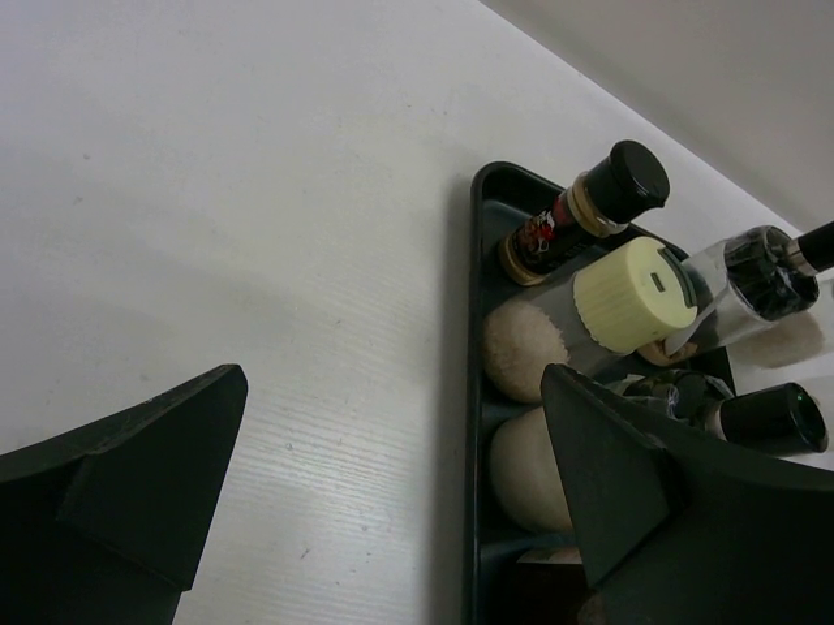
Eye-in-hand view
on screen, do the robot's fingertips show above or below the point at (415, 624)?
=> In the picture, the robot's fingertips are above the point at (415, 624).
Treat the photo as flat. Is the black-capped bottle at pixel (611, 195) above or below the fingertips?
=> The black-capped bottle at pixel (611, 195) appears above the fingertips in the photo.
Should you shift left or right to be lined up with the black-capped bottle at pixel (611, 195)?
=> It's right for the black-capped bottle at pixel (611, 195).
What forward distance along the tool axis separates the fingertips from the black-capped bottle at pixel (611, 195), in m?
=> I'd say 0.138 meters.
